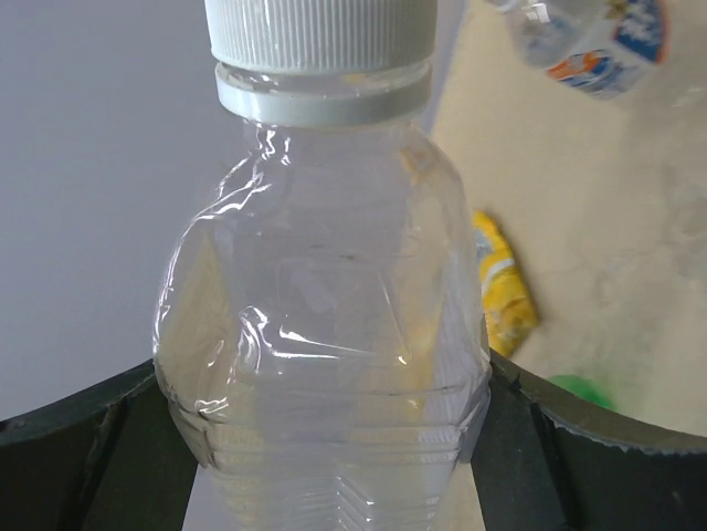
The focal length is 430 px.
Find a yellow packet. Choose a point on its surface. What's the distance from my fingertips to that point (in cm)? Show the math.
Where the fingertips would meet: at (336, 340), depth ≈ 14.8 cm
Yellow packet: at (509, 309), depth ≈ 42.7 cm
Ahead = object depth − fingertip depth = 42.7 − 14.8 = 27.9 cm
Right of the fingertips ≈ 15.7 cm
Down from the fingertips ≈ 1.6 cm
Distance = √(ahead² + right² + down²) = √(27.9² + 15.7² + 1.6²) = 32.1 cm
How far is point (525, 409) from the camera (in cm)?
8.5
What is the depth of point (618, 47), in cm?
26.7
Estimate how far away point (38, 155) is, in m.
0.501
